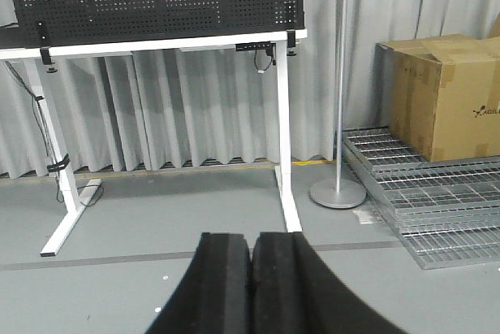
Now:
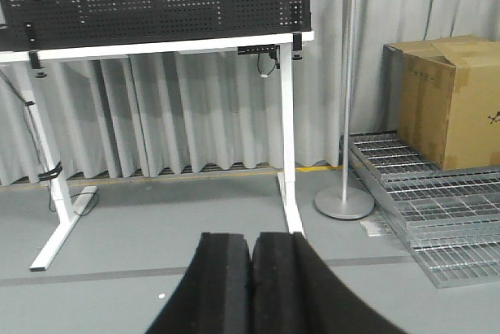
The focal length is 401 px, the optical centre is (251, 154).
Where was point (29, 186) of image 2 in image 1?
[36, 179]
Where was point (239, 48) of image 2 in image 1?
[236, 45]
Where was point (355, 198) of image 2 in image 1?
[349, 189]
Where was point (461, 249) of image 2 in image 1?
[447, 234]
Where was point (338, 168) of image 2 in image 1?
[333, 162]
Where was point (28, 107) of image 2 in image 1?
[38, 102]
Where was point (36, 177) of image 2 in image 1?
[43, 170]
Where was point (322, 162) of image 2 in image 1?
[318, 157]
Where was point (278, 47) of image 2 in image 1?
[274, 45]
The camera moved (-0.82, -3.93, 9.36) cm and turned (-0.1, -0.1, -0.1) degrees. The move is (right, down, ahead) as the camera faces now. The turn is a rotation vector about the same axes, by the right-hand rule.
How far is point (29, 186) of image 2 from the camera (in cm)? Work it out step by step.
Same point in image 1: (36, 179)
Lens distortion: small
Corrected for the turn = (36, 179) rotated by (0.1, 0.1, 0.1) degrees = (37, 178)
Parallax in x = 37 - 29 = 8 px, too small to triangulate
Depth by eye ≈ 231.5 cm
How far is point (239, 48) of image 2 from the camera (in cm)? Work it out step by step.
Same point in image 1: (236, 45)
Lens distortion: small
Corrected for the turn = (236, 45) rotated by (0.1, 0.1, 0.1) degrees = (237, 44)
Parallax in y = 44 - 48 = -4 px, too small to triangulate
Depth by eye ≈ 135.8 cm
